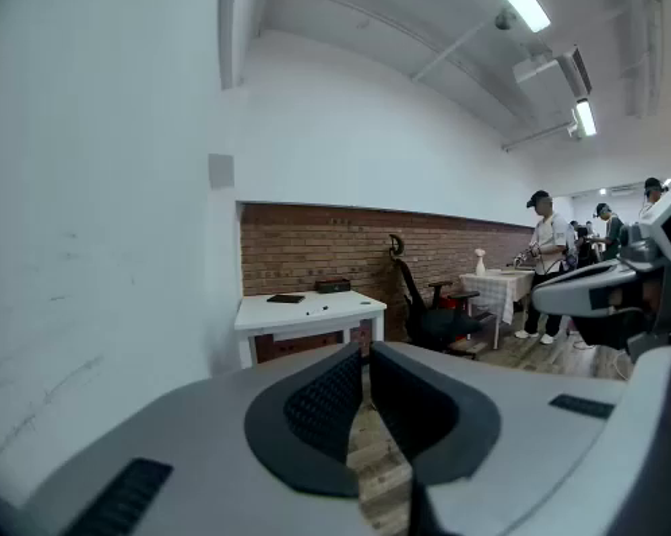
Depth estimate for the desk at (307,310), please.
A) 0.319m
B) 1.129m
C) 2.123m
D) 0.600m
B) 1.129m
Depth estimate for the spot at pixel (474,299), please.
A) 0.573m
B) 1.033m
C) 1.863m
C) 1.863m
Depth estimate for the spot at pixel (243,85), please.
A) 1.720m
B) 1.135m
B) 1.135m
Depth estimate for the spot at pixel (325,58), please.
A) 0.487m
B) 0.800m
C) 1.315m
C) 1.315m
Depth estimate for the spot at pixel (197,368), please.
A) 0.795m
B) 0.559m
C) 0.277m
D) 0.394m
A) 0.795m
